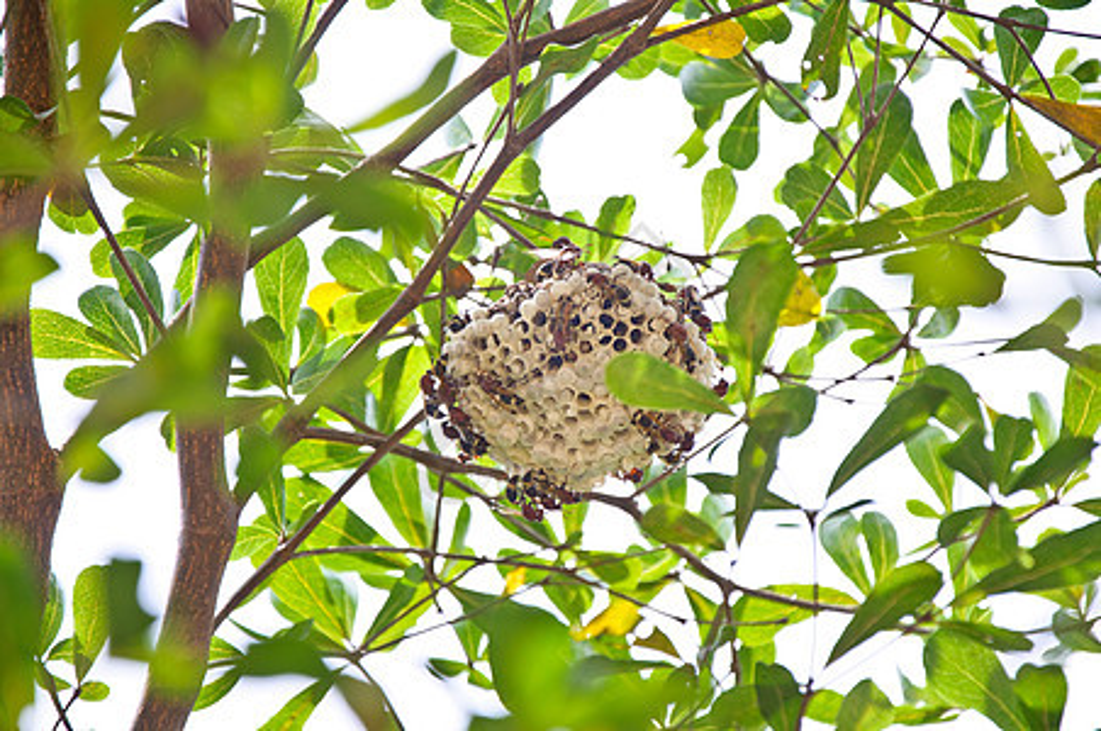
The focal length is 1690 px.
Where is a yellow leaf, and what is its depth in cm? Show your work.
Location: (710, 37)
Edges: (654, 32), (744, 42)
Apparent size = √((744 − 654)² + (42 − 32)²) = 91 px
Real size ≈ 3.9 cm
Depth = focal length × real size ÷ apparent size = 1690 × 3.9 ÷ 91 = 72.4 cm
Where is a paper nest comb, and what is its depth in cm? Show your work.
Location: (561, 376)
Edges: (449, 437), (700, 310)
Apparent size = √((700 − 449)² + (437 − 310)²) = 281 px
Real size ≈ 10.4 cm
Depth = focal length × real size ÷ apparent size = 1690 × 10.4 ÷ 281 = 62.5 cm
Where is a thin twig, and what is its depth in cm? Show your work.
Location: (313, 522)
Edges: (215, 627), (422, 413)
Apparent size = √((422 − 215)² + (627 − 413)²) = 298 px
Real size ≈ 11.8 cm
Depth = focal length × real size ÷ apparent size = 1690 × 11.8 ÷ 298 = 66.9 cm
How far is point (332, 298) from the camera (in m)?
0.79
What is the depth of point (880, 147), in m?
0.69
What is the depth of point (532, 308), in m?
0.62
